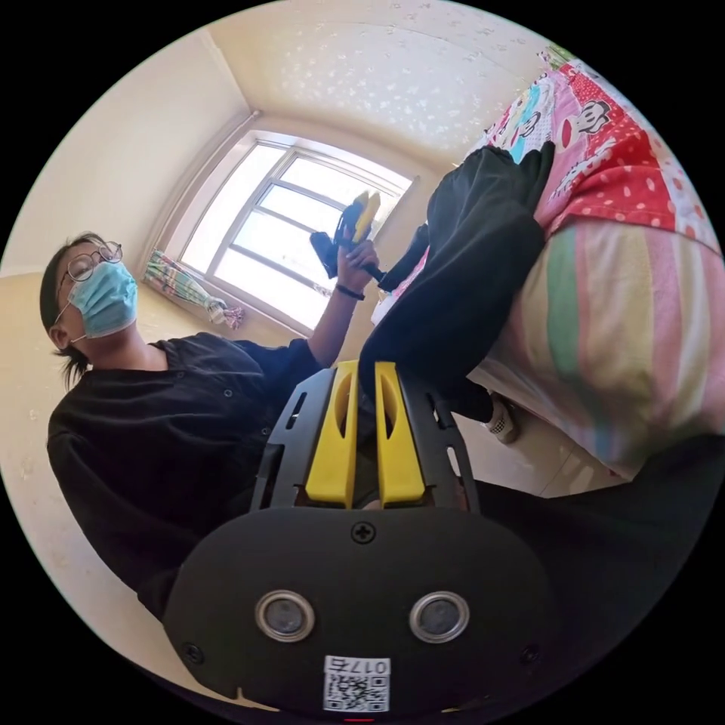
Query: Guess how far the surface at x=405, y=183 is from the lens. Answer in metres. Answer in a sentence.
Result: The range from the camera to the surface at x=405, y=183 is 1.50 metres.
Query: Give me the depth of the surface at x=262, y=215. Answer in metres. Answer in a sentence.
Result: Seen from the camera, the surface at x=262, y=215 lies at a depth of 1.64 metres.
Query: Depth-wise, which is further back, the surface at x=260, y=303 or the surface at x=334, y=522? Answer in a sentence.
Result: Of the surface at x=260, y=303 and the surface at x=334, y=522, the more distant from the viewpoint is the surface at x=260, y=303.
